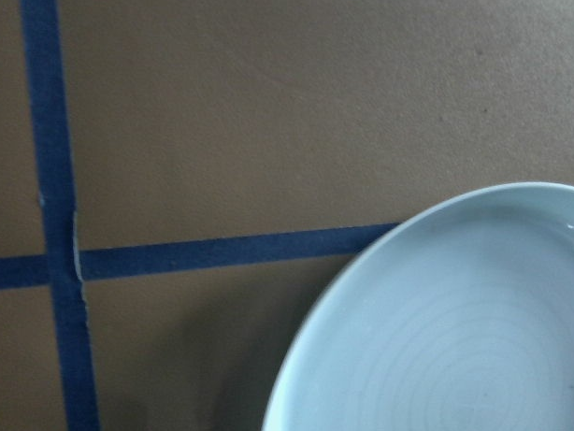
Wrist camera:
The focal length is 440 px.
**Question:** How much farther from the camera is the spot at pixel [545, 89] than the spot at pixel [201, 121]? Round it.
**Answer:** 3 centimetres

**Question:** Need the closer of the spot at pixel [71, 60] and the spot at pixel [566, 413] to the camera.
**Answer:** the spot at pixel [71, 60]

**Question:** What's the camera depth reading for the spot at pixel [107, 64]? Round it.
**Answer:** 14 centimetres

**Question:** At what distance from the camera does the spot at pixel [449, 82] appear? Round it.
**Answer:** 16 centimetres

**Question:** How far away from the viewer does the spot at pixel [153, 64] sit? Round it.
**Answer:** 14 centimetres

